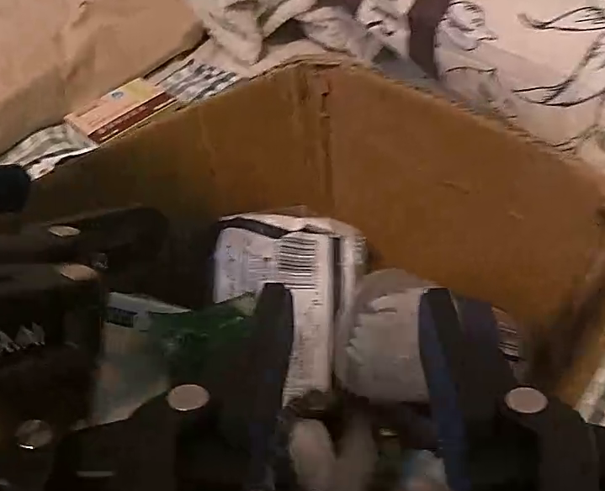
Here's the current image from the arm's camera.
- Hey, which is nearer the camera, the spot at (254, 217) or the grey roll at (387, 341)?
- the grey roll at (387, 341)
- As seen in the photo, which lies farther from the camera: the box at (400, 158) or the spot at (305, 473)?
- the box at (400, 158)
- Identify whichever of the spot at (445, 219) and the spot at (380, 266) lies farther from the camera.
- the spot at (380, 266)
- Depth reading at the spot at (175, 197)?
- 28.9 centimetres
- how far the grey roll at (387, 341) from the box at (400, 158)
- 10.8 centimetres
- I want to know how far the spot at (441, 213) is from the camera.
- 28.7 centimetres
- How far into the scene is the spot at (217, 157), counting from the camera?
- 29.5 centimetres
